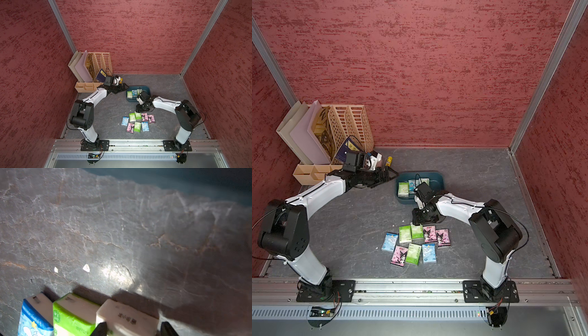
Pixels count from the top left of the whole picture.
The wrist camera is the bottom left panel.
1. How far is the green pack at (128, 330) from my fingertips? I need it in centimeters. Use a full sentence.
The green pack at (128, 330) sits 0.5 cm from the gripper's fingertips.
